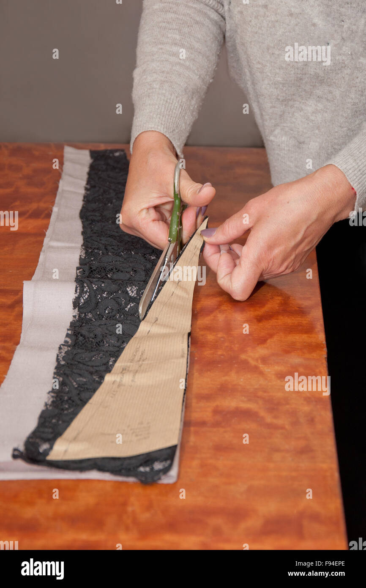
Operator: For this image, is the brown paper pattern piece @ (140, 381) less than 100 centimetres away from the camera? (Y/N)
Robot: Y
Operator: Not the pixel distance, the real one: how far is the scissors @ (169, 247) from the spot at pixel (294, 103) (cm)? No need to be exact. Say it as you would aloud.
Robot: thirty-two centimetres
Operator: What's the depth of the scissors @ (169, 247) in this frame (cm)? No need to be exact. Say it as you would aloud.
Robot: ninety-nine centimetres
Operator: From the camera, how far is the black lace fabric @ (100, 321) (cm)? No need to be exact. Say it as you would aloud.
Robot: ninety-two centimetres
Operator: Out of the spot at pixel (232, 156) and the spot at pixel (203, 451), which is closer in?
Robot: the spot at pixel (203, 451)
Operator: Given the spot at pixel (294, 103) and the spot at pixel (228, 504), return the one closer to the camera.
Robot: the spot at pixel (228, 504)
